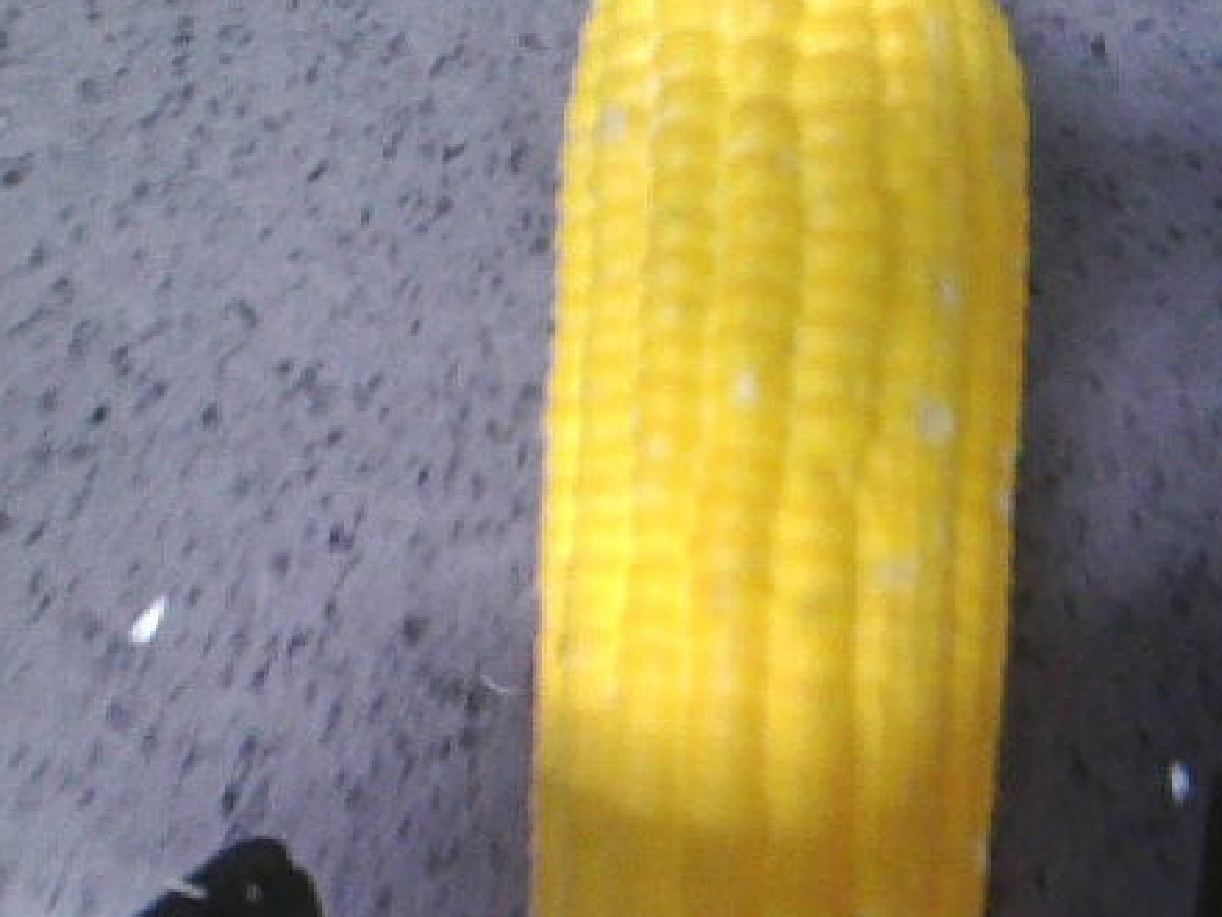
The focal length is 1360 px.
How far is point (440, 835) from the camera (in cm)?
16.8
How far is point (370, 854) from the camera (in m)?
0.167
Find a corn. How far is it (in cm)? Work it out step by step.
Location: (781, 534)
Edges: (539, 579), (1010, 598)
Span in the image = sqrt((1010 - 539)**2 + (598 - 579)**2) = 471 px
Physical span ~ 4.8 cm
Distance = focal length * physical span / span in the image = 1360 * 4.8 / 471 = 13.9 cm
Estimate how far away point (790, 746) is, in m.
0.127
